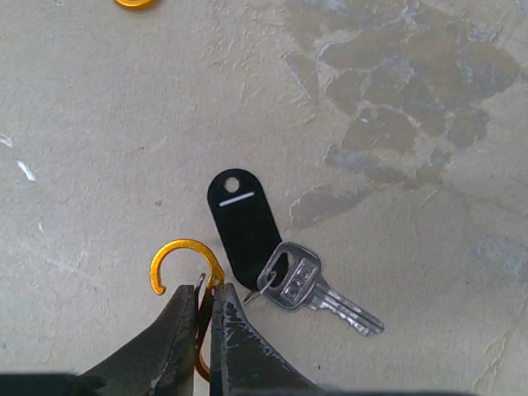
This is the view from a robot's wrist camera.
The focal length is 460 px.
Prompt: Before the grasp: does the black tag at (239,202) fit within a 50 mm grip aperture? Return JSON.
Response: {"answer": true}

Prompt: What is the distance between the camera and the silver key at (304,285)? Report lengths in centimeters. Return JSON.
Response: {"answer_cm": 17.8}

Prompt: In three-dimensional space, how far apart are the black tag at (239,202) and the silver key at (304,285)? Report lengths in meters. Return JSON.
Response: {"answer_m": 0.041}

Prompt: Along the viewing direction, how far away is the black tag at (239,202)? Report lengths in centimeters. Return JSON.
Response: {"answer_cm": 18.0}

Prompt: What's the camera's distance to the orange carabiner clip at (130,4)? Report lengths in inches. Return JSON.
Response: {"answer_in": 7.1}

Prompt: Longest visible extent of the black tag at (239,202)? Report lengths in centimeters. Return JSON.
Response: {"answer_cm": 4.1}

